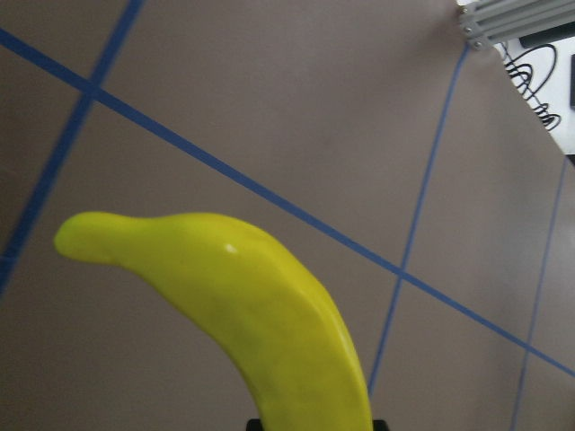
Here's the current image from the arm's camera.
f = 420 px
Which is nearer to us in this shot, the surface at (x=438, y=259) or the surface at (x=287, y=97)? surface at (x=287, y=97)
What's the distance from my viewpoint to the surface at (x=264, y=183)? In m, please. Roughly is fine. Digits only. 0.41
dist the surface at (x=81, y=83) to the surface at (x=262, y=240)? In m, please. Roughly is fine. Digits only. 0.25
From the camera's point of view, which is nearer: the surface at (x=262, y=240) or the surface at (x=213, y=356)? surface at (x=262, y=240)
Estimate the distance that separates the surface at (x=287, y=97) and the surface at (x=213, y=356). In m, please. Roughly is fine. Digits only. 0.26
